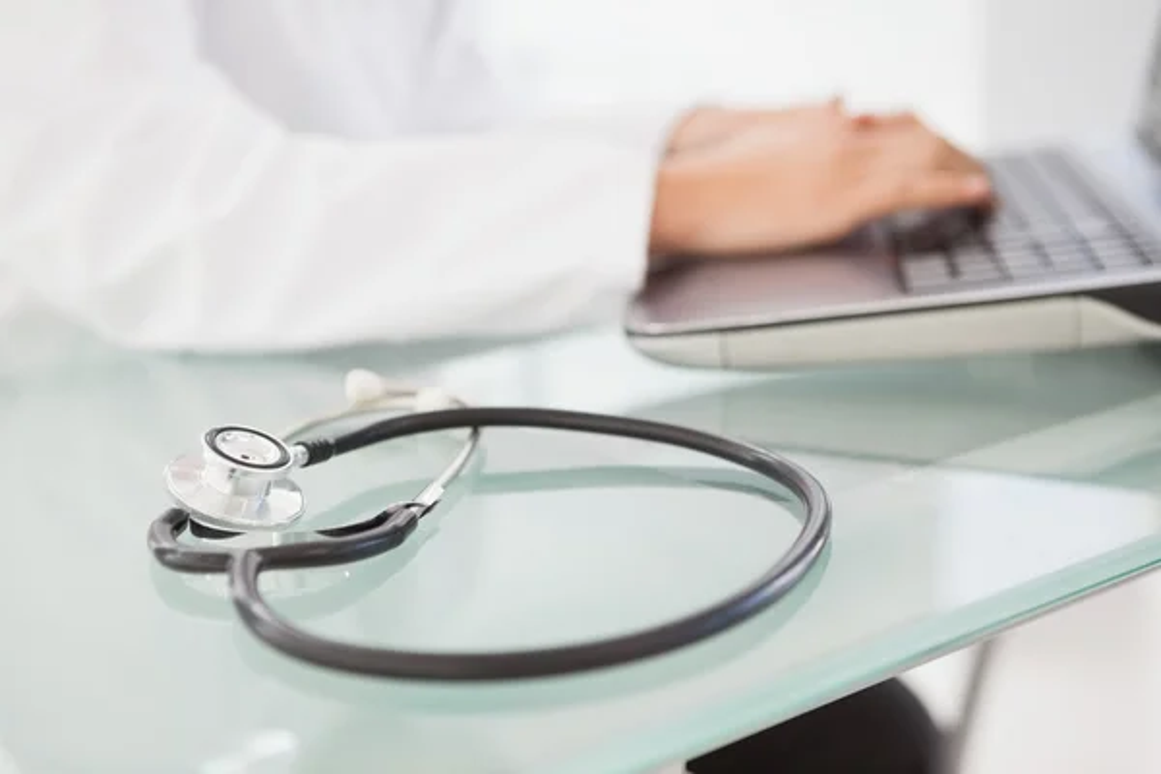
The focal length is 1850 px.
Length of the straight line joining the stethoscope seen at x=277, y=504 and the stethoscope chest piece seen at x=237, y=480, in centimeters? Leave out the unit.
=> 1.9
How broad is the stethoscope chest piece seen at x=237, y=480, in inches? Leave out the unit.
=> 1.8
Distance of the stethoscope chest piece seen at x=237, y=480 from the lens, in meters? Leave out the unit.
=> 0.607
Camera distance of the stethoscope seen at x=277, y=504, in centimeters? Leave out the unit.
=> 61.9
